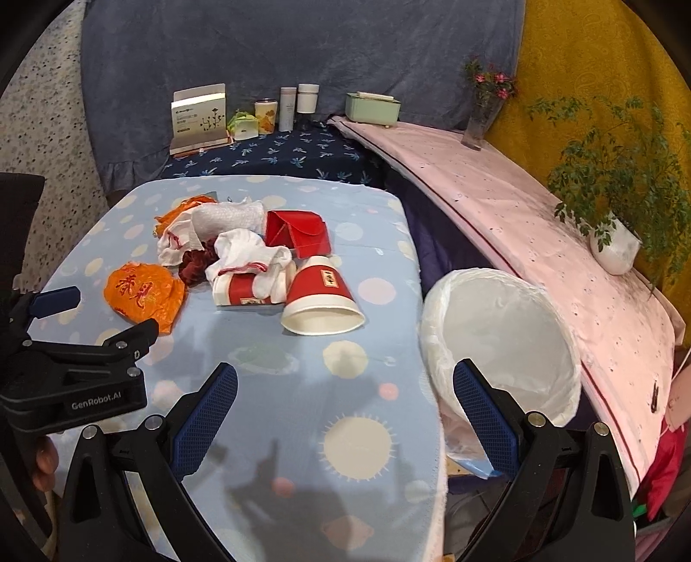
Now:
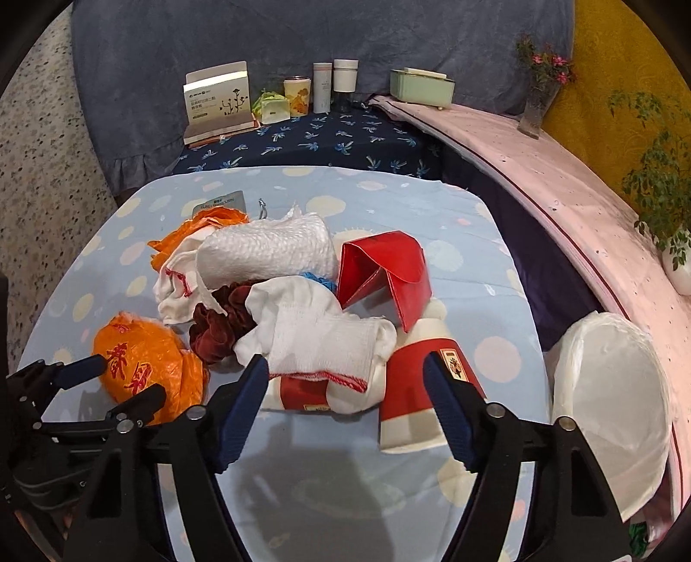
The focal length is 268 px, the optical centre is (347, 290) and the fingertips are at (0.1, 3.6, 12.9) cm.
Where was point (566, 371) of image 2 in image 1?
[432, 299]
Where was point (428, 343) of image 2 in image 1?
[315, 266]
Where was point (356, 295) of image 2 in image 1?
[275, 239]
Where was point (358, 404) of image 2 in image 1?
[267, 289]
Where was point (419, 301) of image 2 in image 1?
[314, 247]
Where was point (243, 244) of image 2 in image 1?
[216, 211]
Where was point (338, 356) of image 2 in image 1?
[256, 259]
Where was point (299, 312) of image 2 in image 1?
[242, 244]
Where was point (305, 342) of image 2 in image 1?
[242, 256]
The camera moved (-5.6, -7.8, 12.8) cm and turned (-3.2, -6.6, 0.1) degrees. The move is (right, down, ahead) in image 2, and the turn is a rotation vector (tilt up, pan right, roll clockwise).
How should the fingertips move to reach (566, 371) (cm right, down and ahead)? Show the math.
Same point in image 1: (432, 299)
Lens distortion: too large to triangulate
Depth ≈ 17.0 cm
Right of the camera ≈ 19.5 cm
Down from the camera ≈ 7.2 cm
From the fingertips = (right, down, depth) - fingertips = (19.5, 7.2, 17.0) - (0.1, 3.6, 12.9) = (19.4, 3.6, 4.1) cm
Between the fingers? no
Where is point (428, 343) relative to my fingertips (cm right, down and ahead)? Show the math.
Same point in image 1: (315, 266)
Lens distortion: small
Without the rotation = (315, 266) rotated by (3.2, 6.6, -0.1) degrees = (346, 251)
Parallax in y = 251 - 343 = -92 px
Pixels from centre = 251 - 290 = -39 px
Depth = (focal length × move down - pixels from centre × move ahead) / parallax = (268 × (-7.8) - (-39) × 12.8) / (-92) = (-2090.4 - (-499.2)) / (-92) = -1591.2 / (-92) = 17.3 cm
Right of the camera ≈ 5.5 cm
Down from the camera ≈ 3.5 cm
From the fingertips = (right, down, depth) - fingertips = (5.5, 3.5, 17.3) - (0.1, 3.6, 12.9) = (5.4, -0.1, 4.4) cm
Between the fingers? no
